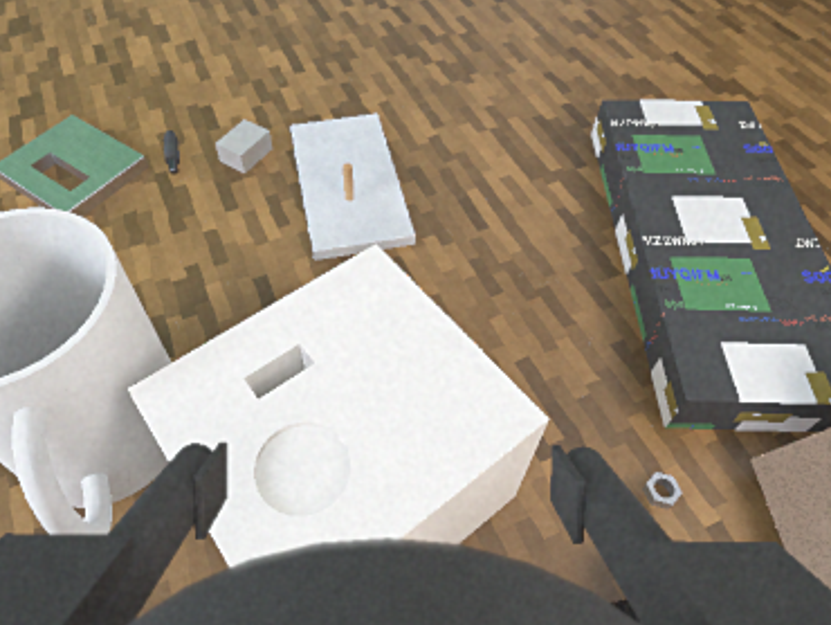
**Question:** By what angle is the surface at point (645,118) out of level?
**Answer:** 0°

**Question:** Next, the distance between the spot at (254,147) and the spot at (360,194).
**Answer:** 3.1 inches

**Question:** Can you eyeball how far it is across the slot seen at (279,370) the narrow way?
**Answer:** 0.4 inches

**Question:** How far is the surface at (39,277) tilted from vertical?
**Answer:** 0°

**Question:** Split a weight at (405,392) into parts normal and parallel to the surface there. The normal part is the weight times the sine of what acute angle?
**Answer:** 90°

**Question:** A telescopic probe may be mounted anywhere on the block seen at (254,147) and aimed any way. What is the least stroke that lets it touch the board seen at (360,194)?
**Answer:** 0.6 inches

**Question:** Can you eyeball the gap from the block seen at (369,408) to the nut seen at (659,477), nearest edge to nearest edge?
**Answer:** 2.3 inches

